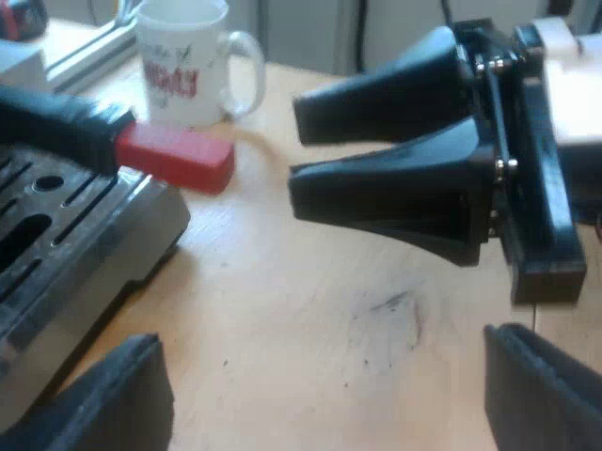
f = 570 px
Depth-wise, the white mug at [188, 56] exceeds the point at [574, 310] by 10 centimetres.
The distance from the camera to the point at [70, 172] is 38 centimetres.
From the viewpoint, the point at [445, 335] is farther than the point at [544, 396] by approximately 28 centimetres.
